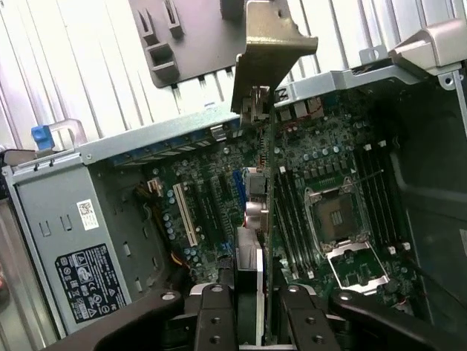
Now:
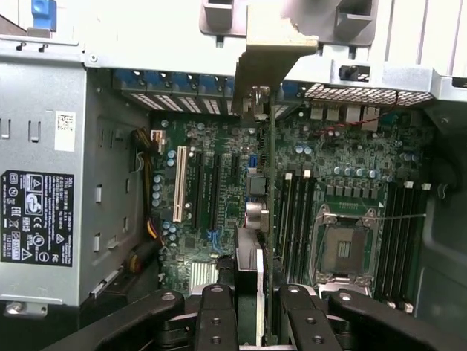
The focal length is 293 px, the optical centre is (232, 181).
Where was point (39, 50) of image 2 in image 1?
[50, 165]
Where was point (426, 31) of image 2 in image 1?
[337, 17]
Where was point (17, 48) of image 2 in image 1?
[34, 170]
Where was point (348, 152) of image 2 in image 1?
[310, 139]
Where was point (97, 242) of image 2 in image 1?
[139, 285]
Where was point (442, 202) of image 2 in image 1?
[401, 151]
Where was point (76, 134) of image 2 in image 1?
[96, 214]
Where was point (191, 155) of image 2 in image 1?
[185, 188]
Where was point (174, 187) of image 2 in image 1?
[181, 219]
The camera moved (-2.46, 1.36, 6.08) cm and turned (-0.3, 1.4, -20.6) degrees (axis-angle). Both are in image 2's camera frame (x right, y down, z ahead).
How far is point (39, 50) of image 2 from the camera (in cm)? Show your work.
Match in image 1: (50, 165)
Lens distortion: small
Without the rotation = (50, 165) rotated by (0.3, -1.4, 20.6) degrees = (58, 98)
Shift in y = 98 - 50 = 48 px
Pixels from centre = 98 - 181 = -83 px
Depth = (focal length * move down - pixels from centre * move ahead) / shift = (293 * 1.36 - (-83) * 6.08) / 48 = (398.48 - (-504.64)) / 48 = 903.12 / 48 = 18.8 cm
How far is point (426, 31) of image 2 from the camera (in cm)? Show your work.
Match in image 1: (337, 17)
Lens distortion: small
Without the rotation = (337, 17) rotated by (0.3, -1.4, 20.6) degrees = (380, 63)
Shift in x = 380 - 426 = -46 px
Pixels from centre = 380 - 232 = 148 px
Depth = (focal length * move right - pixels from centre * move ahead) / shift = (293 * (-2.46) - 148 * 6.08) / (-46) = (-720.78 - 899.84) / (-46) = -1620.62 / (-46) = 35.2 cm
